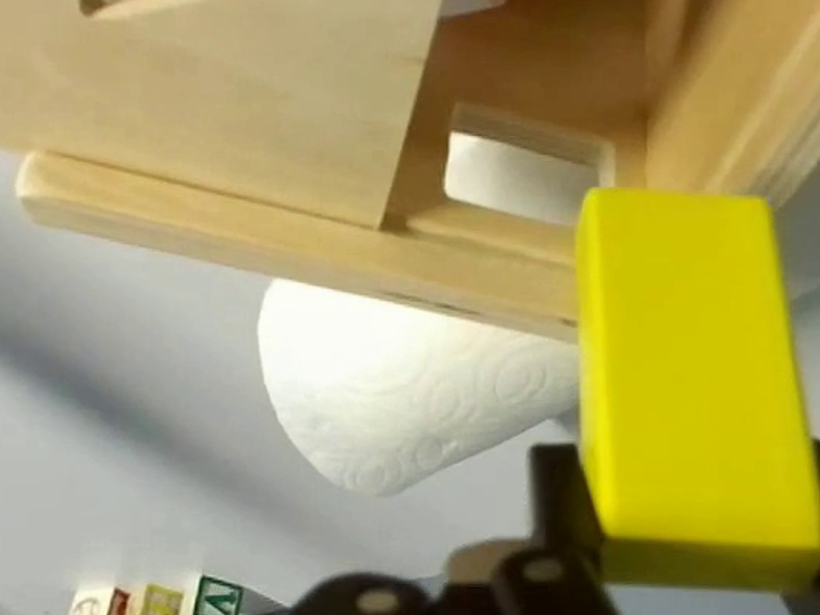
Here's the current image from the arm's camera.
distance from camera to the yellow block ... 17 cm
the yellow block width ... 3 cm
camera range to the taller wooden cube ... 20 cm
